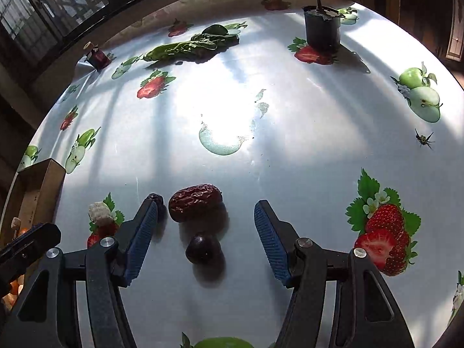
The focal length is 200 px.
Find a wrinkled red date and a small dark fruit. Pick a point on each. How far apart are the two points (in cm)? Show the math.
Wrinkled red date: pixel (190, 202), depth ≈ 14.8 cm
Small dark fruit: pixel (203, 249), depth ≈ 12.9 cm
Offset across the image ≈ 3.2 cm
Depth offset = 14.8 − 12.9 = 1.9 cm
Total distance = √(offset across the image² + depth offset²) = √(3.2² + 1.9²) = 3.7 cm
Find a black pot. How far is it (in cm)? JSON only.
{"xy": [323, 27], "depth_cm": 20.1}
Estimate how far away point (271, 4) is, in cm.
37.5
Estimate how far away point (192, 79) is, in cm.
28.6
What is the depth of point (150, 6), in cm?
91.7
